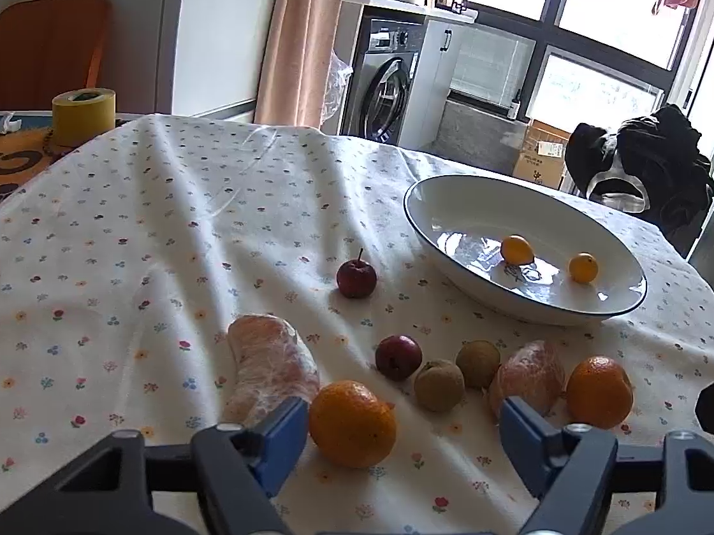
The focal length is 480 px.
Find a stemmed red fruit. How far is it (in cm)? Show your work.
Pixel: (356, 278)
Edges: (343, 262), (372, 293)
Span in pixels = √((372 - 343)² + (293 - 262)²) = 42 px
Actual span ≈ 2.7 cm
Distance from the camera = focal length · actual span / span in pixels = 480 · 2.7 / 42 = 30.9 cm
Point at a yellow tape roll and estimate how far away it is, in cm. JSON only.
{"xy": [83, 114], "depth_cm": 40.2}
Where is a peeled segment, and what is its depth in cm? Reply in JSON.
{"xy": [526, 378], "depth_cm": 24.4}
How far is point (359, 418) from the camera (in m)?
0.190
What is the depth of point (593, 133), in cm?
121.4
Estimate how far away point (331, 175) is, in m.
0.439
